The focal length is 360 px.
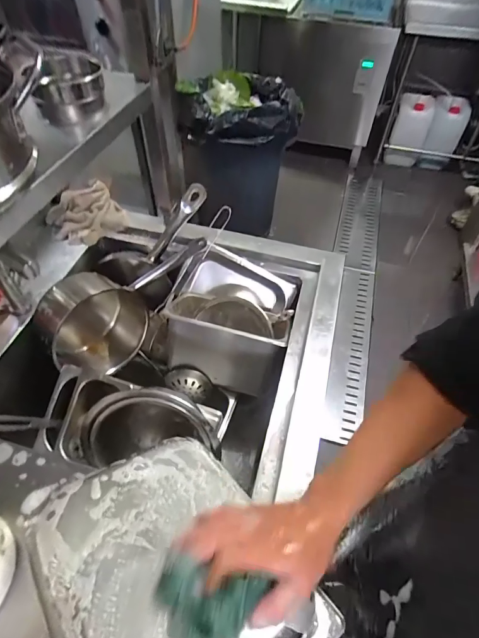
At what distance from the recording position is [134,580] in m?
0.357

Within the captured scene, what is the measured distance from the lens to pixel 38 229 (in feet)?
2.996

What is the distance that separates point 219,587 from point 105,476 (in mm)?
210

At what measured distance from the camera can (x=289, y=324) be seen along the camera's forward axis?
83.9 cm

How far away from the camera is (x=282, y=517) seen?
36.4 cm

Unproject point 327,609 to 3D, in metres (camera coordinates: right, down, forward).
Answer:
(0.101, 0.330, 0.394)

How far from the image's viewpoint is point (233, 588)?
1.052 ft

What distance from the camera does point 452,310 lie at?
199.1cm

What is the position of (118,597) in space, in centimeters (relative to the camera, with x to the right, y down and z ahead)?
(-11.9, 27.5, 34.5)

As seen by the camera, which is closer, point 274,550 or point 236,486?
point 274,550

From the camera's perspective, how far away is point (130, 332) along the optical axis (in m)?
0.799

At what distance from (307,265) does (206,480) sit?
53.7 cm

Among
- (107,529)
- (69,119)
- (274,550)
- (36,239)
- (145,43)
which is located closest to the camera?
(274,550)

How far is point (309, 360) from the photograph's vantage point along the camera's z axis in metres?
1.588

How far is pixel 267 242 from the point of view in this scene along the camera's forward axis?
85.0 cm

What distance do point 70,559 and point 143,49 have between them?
77.0cm

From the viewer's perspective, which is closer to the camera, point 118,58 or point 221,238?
point 221,238

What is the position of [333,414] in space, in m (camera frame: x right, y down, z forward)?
(0.397, 0.406, 1.504)

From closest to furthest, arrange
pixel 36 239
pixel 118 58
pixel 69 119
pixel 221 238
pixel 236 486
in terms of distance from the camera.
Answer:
pixel 236 486 → pixel 69 119 → pixel 221 238 → pixel 36 239 → pixel 118 58

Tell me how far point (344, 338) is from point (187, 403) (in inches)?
51.94

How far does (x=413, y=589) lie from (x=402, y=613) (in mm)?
28

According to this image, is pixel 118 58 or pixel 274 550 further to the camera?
pixel 118 58

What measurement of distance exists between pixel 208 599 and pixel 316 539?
0.376ft
